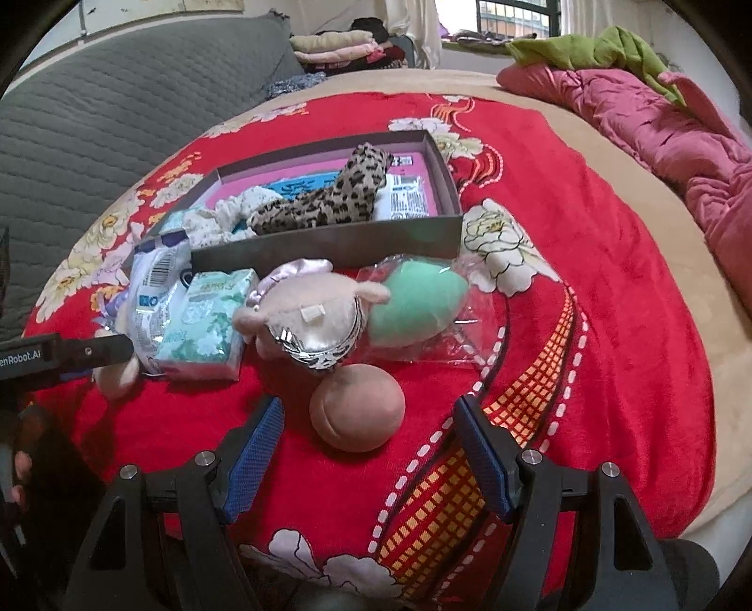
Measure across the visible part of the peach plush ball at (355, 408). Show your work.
True span ~ 3.8 cm
Opposite edges: (323, 441), (390, 374)
Span in the image = sqrt((390 - 323)**2 + (441 - 374)**2) = 95 px
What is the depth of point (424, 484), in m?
0.105
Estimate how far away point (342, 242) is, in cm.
17.0
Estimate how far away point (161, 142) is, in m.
0.565
